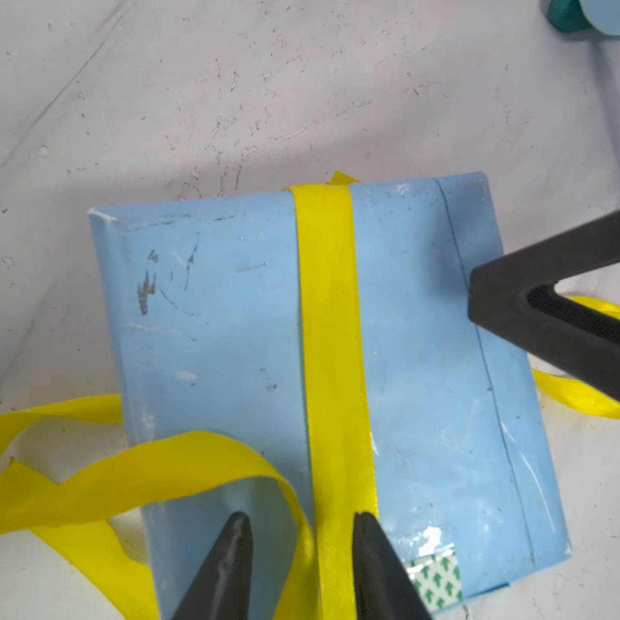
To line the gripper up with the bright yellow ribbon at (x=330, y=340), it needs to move 7mm to the right.
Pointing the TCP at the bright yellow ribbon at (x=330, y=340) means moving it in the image up.
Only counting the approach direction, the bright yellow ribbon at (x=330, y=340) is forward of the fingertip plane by 38mm.
